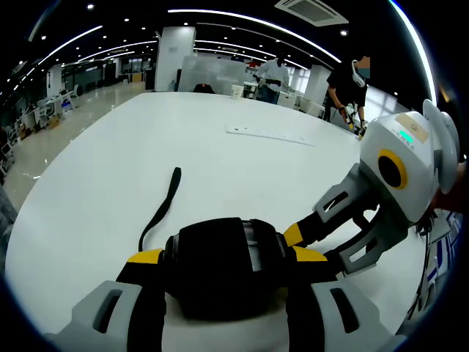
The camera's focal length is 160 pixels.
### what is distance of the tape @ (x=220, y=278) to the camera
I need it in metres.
roughly 0.06m

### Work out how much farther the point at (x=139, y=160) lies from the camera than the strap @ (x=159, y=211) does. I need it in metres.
roughly 0.08m

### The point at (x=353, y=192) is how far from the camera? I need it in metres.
roughly 0.11m

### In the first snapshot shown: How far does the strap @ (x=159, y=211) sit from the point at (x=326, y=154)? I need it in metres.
roughly 0.52m

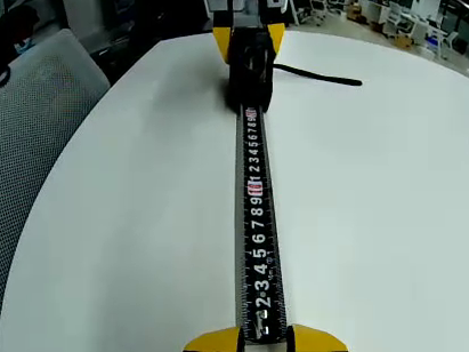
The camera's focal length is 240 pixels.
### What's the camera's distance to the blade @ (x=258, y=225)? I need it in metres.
roughly 0.15m

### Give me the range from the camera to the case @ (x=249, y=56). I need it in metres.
roughly 0.23m

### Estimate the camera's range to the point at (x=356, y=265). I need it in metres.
roughly 0.14m

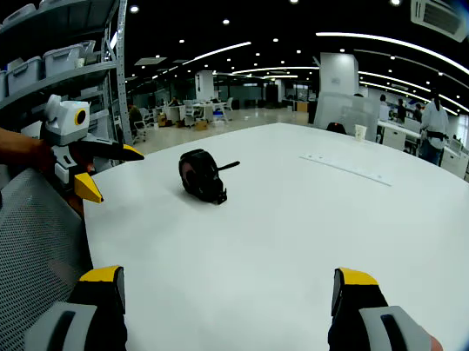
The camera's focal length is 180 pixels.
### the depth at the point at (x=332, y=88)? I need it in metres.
roughly 3.84m

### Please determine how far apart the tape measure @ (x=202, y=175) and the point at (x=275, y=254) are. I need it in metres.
roughly 0.18m

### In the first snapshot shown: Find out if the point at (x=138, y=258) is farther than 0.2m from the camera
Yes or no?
no

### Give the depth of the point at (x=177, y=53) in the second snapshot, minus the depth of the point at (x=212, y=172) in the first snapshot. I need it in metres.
0.19m

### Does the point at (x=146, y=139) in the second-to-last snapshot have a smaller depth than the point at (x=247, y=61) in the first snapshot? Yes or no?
yes

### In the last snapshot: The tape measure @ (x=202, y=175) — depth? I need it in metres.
roughly 0.32m

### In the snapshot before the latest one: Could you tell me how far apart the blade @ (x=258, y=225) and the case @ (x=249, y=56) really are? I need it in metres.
roughly 0.17m

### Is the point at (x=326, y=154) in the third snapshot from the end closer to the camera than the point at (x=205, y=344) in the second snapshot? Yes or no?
no

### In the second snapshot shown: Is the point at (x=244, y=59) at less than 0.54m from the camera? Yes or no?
yes

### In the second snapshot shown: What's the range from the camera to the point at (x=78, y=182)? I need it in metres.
roughly 0.22m

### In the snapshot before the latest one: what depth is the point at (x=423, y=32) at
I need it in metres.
roughly 2.77m

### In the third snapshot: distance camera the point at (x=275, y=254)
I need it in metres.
roughly 0.22m

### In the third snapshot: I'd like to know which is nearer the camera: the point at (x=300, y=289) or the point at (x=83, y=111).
the point at (x=300, y=289)

